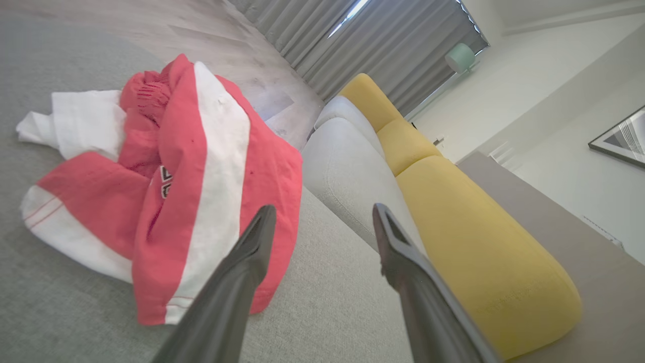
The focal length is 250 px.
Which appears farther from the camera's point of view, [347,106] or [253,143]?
[347,106]

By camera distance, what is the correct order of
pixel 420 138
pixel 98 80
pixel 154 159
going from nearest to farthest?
pixel 154 159
pixel 98 80
pixel 420 138

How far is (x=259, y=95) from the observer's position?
1684 millimetres

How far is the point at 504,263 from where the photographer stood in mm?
757

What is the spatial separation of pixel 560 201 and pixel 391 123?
1.642 metres

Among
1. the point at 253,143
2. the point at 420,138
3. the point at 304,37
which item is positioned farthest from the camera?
the point at 304,37

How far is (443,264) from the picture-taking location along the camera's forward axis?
907 millimetres

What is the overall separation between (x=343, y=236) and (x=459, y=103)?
8.968 ft

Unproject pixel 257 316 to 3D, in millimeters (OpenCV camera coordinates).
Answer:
(-53, 102, 200)

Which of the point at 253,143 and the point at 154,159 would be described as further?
the point at 253,143

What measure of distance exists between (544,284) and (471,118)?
1.859 meters

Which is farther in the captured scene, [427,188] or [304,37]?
[304,37]

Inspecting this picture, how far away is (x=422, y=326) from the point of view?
6.1 cm

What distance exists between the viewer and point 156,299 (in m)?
0.137

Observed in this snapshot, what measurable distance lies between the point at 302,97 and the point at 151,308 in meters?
2.759

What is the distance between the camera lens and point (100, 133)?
0.168m

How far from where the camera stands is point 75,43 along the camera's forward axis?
253mm

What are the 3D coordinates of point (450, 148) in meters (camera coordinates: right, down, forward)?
(1.078, -0.373, 2.055)

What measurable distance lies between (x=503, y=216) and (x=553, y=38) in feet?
7.405

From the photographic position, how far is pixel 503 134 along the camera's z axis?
1734 millimetres

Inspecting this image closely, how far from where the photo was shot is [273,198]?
218mm

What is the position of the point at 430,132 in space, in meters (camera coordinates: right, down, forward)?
(1.131, -0.636, 2.575)

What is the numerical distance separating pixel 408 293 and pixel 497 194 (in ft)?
5.336
